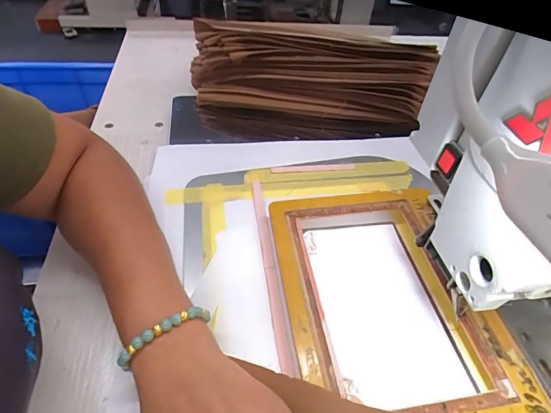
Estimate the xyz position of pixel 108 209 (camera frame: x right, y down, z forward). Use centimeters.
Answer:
(-13.8, 0.2, 29.1)

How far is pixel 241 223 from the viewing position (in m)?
0.375

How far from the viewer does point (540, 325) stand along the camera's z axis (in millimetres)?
279

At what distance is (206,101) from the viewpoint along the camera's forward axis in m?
0.528

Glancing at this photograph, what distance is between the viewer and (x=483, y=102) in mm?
201

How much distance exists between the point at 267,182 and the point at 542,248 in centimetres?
31.3

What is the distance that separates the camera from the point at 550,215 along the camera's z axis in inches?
5.22

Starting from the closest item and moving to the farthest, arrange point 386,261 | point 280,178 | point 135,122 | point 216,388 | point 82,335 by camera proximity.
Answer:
1. point 216,388
2. point 82,335
3. point 386,261
4. point 280,178
5. point 135,122

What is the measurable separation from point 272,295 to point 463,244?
0.162m

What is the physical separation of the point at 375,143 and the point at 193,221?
11.56 inches

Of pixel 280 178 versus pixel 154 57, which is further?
pixel 154 57

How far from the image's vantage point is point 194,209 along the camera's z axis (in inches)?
15.17

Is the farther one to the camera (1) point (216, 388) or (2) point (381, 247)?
(2) point (381, 247)

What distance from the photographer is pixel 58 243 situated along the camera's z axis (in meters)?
0.347

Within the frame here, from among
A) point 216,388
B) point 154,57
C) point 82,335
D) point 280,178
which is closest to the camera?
point 216,388

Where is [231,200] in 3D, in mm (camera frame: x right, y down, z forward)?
(-50, -7, 394)

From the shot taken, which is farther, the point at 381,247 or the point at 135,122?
the point at 135,122

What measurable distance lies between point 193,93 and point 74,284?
0.328 metres

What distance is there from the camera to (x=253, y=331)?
11.65 inches

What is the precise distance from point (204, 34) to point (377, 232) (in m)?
0.393

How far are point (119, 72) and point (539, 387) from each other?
0.716 m

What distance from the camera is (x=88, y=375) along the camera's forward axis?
0.278 meters

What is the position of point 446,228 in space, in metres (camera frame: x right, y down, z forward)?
(0.125, 0.016, 0.257)
